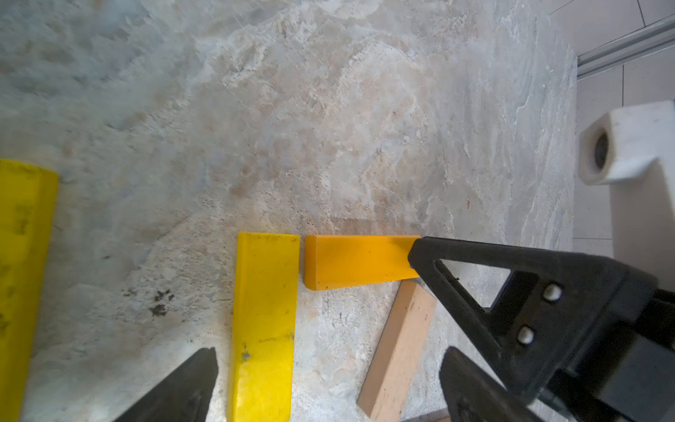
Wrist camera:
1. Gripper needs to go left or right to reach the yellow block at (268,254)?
Relative to my fingers, the yellow block at (268,254) is on my left.
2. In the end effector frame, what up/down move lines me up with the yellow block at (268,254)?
Aligning the fingers with the yellow block at (268,254), as seen in the wrist camera, takes a vertical move of 0.022 m up.
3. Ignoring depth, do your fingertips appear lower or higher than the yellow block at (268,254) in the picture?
The fingertips are lower in the picture.
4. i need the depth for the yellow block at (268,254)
The z-distance from the camera to the yellow block at (268,254) is 0.116 m.
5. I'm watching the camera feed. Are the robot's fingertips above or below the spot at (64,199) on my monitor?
The robot's fingertips appear below the spot at (64,199) in the shot.
